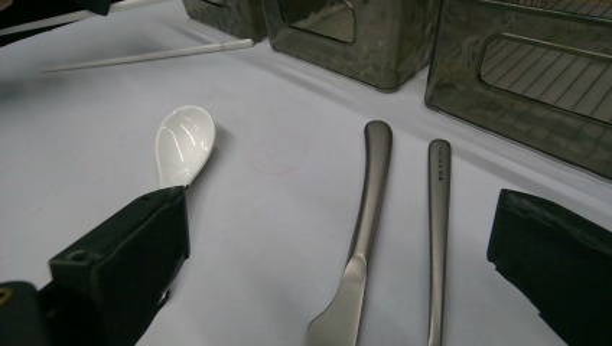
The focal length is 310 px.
Question: How far is the spot at pixel (215, 165) from where the picture was taken?
(A) 13.4 inches
(B) 21.4 inches
(C) 8.4 inches
Answer: C

Question: how far between the spot at pixel (547, 110) and the spot at pixel (133, 169)
(A) 10.2 inches
(B) 5.2 inches
Answer: A

Question: Tell me how much more distant the spot at pixel (290, 108) is than the spot at pixel (547, 110).
(A) 3.2 inches
(B) 5.8 inches
(C) 10.7 inches
Answer: A

Question: Find the real distance, not the image one, between the spot at pixel (290, 108) and the spot at pixel (215, 165).
(A) 1.4 inches
(B) 2.9 inches
(C) 0.3 inches
(D) 0.7 inches
Answer: B

